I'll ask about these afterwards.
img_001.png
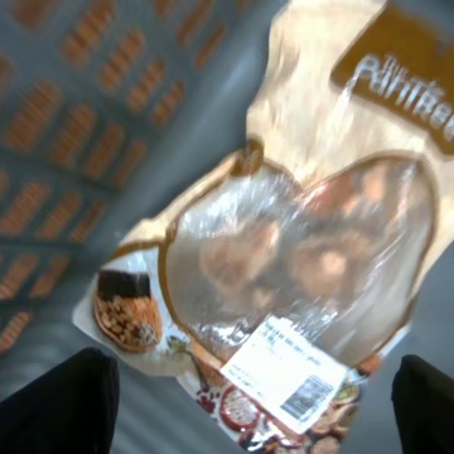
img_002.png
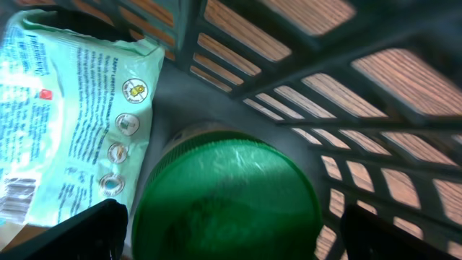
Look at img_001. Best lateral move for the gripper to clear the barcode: left.
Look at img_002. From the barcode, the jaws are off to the right as seen in the photo.
